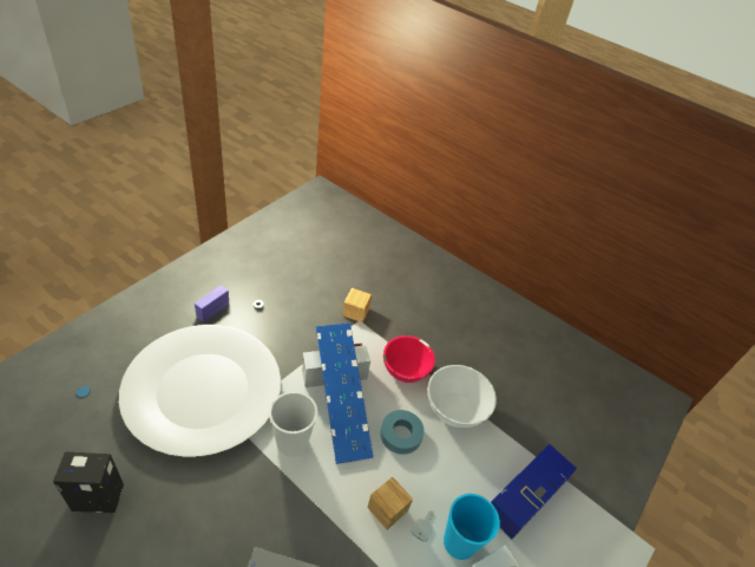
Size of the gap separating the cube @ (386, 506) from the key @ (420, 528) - 0.7 in
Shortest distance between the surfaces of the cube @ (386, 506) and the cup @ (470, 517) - 2.1 in
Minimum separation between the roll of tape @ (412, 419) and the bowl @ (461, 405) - 1.0 in
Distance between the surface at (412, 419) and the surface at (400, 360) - 5.0 in
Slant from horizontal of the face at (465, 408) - 1°
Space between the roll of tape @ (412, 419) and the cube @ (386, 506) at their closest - 2.3 in
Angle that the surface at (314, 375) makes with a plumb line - 0°
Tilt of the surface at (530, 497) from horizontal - 0°
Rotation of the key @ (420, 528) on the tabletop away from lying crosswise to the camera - 58°
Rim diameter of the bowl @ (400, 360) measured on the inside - 3.2 in
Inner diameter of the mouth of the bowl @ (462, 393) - 4.2 in
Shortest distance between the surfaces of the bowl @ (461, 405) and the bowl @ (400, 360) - 0.5 in
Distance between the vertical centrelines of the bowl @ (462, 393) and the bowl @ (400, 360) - 4.3 in
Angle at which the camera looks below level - 45°
